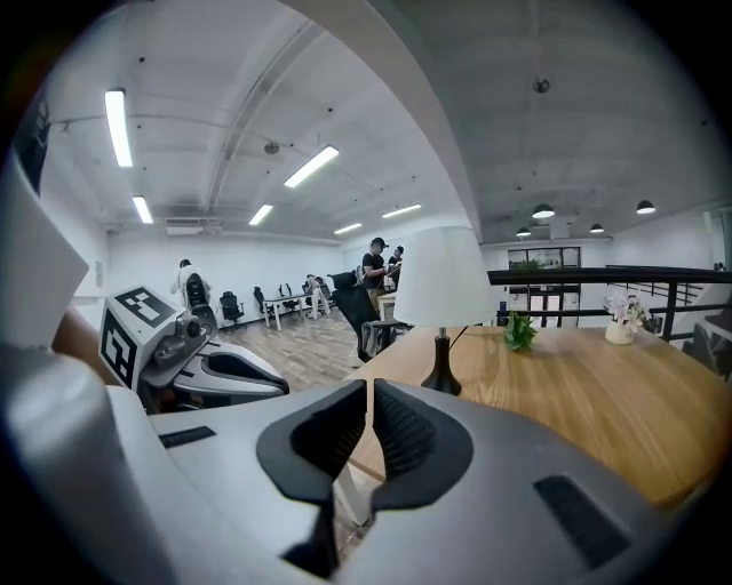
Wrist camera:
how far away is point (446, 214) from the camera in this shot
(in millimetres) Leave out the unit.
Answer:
5119
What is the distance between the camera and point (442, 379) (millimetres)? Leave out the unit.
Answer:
377
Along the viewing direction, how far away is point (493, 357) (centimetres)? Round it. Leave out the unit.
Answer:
51
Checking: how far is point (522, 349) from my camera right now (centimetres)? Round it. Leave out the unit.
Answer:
51
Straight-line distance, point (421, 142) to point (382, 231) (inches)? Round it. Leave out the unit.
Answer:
127
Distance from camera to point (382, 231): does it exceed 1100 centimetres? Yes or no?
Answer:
no
